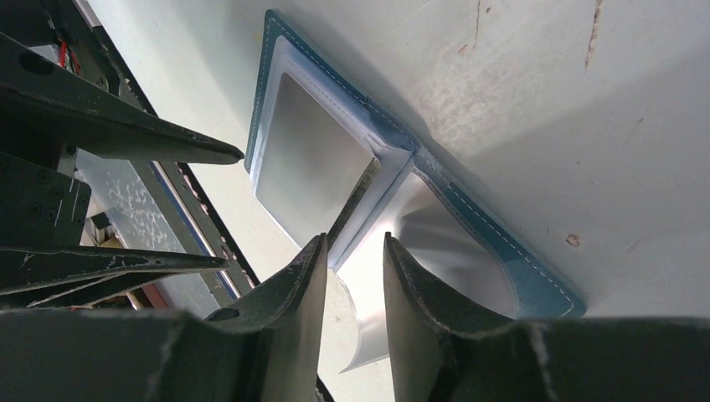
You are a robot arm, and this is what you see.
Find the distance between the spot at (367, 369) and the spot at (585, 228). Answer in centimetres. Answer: Somewhere around 18cm.
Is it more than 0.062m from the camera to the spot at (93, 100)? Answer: Yes
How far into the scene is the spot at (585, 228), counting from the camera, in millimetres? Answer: Roughly 103mm.
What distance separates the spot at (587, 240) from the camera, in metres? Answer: It's 0.10m away.
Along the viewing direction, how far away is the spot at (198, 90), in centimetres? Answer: I'd estimate 23cm.
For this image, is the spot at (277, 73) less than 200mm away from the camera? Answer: Yes
